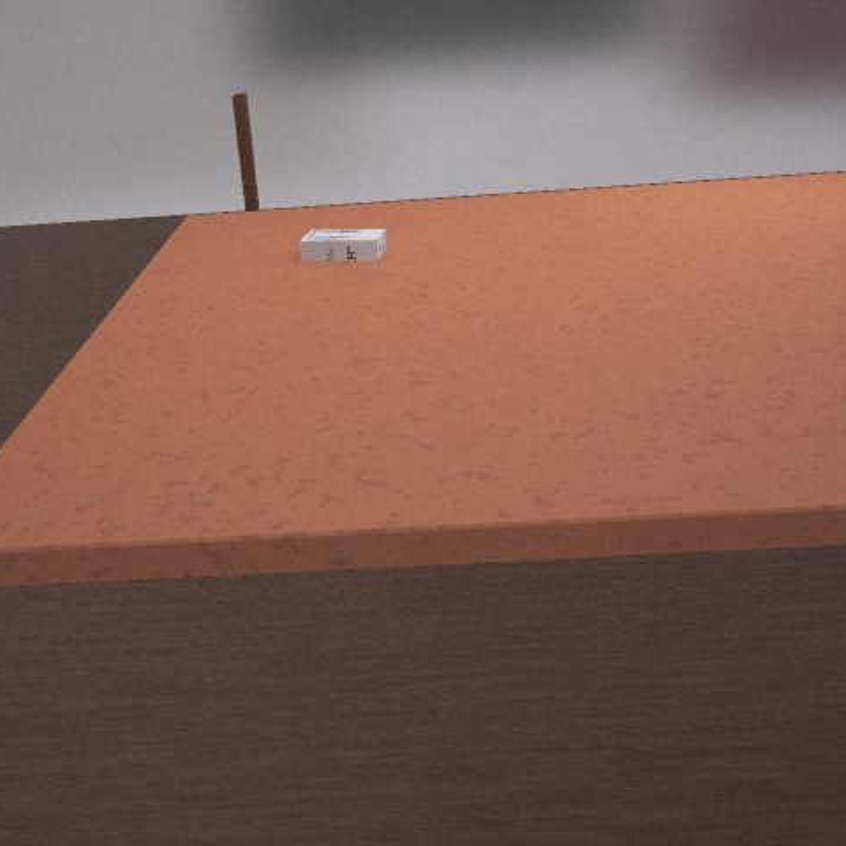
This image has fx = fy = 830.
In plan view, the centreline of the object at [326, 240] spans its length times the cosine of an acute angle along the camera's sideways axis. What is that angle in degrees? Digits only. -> 9
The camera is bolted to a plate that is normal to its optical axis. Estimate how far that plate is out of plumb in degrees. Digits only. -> 27
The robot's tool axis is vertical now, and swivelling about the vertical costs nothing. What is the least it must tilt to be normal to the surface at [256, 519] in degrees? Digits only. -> 0
